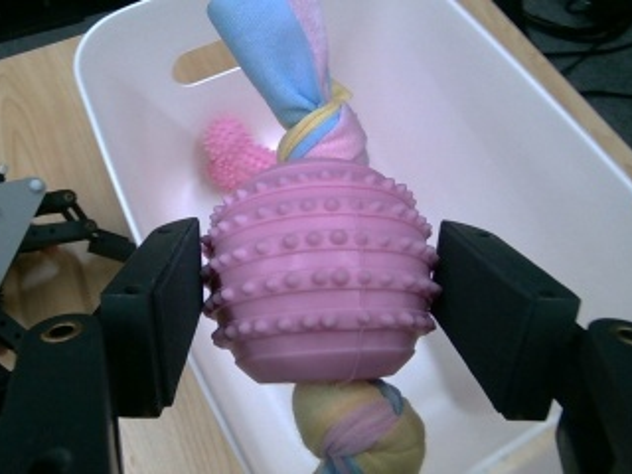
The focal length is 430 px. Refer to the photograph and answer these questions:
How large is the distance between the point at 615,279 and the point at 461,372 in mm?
112

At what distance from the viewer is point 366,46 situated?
27.8 cm

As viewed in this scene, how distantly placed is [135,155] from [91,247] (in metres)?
0.075

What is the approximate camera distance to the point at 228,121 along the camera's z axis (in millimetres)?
286

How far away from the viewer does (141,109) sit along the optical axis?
0.806ft

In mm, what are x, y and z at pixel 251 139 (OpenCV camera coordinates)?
(-44, -67, 292)

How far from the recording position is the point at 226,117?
0.954 feet

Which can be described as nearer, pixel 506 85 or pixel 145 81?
pixel 506 85

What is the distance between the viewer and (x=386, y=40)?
0.265 metres

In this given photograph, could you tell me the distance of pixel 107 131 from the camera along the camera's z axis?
7.52 inches

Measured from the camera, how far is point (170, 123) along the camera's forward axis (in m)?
0.273

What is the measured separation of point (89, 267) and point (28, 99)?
0.173 metres

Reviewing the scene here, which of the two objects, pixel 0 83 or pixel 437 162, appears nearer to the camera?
pixel 437 162

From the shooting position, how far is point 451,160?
26.5cm

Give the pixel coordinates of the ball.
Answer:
(320, 287)

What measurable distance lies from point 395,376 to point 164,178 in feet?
0.671

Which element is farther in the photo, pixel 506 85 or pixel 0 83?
pixel 0 83

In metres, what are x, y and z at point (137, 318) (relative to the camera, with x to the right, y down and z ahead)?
(-0.028, 0.013, 0.065)
